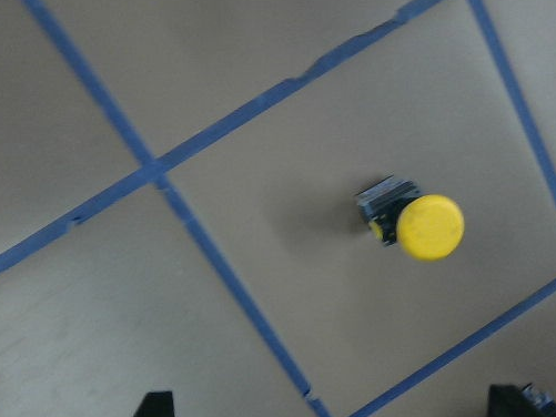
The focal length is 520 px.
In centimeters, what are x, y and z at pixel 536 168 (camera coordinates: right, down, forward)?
(18.9, -3.0, 37.4)

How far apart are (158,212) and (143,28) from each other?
4.31 inches

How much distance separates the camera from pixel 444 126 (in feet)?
1.153

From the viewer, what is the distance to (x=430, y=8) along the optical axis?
33.0 centimetres

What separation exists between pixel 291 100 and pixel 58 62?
13.7 cm

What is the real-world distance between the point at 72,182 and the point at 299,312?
17.2 centimetres

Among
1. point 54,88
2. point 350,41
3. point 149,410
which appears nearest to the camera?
point 149,410

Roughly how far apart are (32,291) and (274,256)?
15.4 cm

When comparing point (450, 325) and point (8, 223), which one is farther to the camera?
point (450, 325)

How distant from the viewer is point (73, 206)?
0.316 m

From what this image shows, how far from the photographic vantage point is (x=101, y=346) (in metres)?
0.340

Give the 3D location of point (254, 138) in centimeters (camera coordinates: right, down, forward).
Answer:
(-1.5, -4.5, 32.8)

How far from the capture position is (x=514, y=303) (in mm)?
398

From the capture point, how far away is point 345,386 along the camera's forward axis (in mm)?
386

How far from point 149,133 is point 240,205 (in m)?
0.072

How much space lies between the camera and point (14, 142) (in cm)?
30.0

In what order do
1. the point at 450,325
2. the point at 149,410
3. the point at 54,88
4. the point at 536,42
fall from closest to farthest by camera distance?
the point at 149,410, the point at 54,88, the point at 536,42, the point at 450,325

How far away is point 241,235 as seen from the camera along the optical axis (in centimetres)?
34.1

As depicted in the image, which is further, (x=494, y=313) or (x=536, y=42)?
(x=494, y=313)

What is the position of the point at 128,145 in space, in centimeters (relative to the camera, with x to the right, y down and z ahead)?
(-9.0, -3.8, 31.3)

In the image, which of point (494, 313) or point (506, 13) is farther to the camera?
point (494, 313)

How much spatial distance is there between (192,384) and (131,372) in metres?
0.043

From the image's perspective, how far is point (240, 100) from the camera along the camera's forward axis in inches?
12.59
